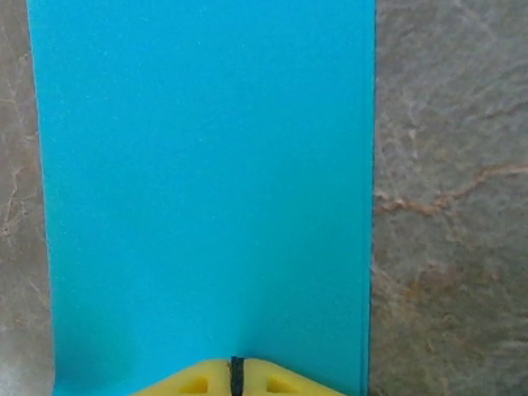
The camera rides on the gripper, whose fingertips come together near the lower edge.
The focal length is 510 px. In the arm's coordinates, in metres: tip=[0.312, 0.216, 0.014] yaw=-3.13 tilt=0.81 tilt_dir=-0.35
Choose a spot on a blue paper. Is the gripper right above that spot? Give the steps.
Blue paper: pixel (202, 15)
Spot straight below the gripper: (251, 384)
Offset right in the image ≈ -0.011 m
Offset up in the image ≈ 0.066 m
Image right, in the arm's axes = (cos(yaw), sin(yaw)) = (cos(-3.13), sin(-3.13)) = (-1.000, -0.012)
Image up, in the arm's axes = (-sin(yaw), cos(yaw)) = (0.012, -1.000)
Move = offset right * image right + offset up * image up = -0.011 * (-1.000, -0.012) + 0.066 * (0.012, -1.000) = (0.012, -0.066) m
Target = tip + move = (0.312, 0.216) + (0.012, -0.066) = (0.324, 0.150) m
Distance to move = sqrt(0.012^2 + (-0.066)^2) = 0.067 m
Lined up (within 0.02 m)? 0.067 >= 0.02, so no
